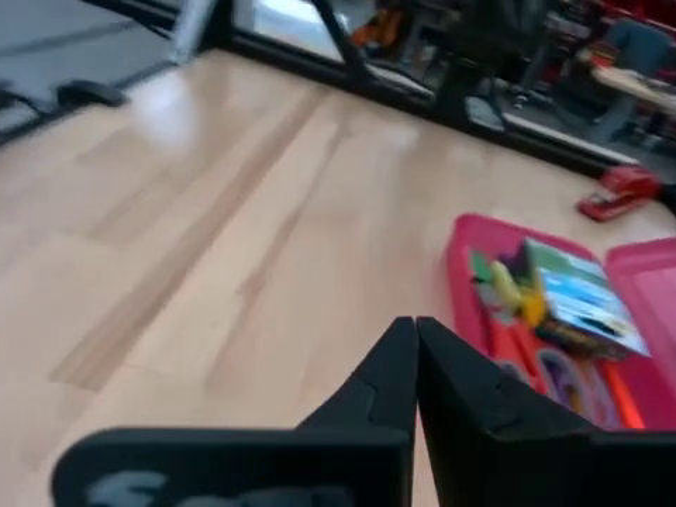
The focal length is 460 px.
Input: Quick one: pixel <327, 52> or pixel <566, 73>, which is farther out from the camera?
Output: pixel <566, 73>
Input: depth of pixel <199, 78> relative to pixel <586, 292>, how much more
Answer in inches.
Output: 10.2
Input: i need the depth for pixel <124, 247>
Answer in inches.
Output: 12.6
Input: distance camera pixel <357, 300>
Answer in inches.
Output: 13.1
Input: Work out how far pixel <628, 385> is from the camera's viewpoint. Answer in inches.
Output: 12.4
